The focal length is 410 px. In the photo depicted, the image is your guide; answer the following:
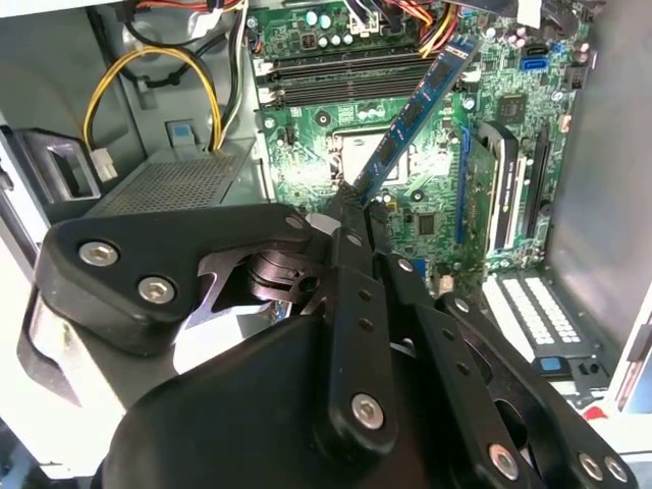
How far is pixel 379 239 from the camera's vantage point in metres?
0.137

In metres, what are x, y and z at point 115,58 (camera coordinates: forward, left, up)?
(0.304, 0.158, 0.140)

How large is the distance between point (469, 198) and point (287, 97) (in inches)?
6.43

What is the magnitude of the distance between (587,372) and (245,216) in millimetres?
293

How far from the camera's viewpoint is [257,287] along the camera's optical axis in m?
0.110

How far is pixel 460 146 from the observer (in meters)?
0.326

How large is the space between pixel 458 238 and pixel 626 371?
0.517 feet

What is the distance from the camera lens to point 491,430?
7.0 cm

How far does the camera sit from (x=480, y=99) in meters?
0.308

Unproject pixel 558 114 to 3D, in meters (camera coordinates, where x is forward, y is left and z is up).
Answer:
(0.311, -0.182, 0.099)

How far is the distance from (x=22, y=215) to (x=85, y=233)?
0.164 metres

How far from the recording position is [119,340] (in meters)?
0.069

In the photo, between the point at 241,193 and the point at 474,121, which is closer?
the point at 241,193

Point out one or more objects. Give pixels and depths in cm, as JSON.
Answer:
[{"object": "CPU socket", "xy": [356, 153], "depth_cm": 32.9}]

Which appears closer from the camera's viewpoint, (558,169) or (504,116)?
(504,116)

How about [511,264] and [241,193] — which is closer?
[241,193]

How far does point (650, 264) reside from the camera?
249 millimetres

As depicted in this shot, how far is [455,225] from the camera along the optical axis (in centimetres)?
36.3
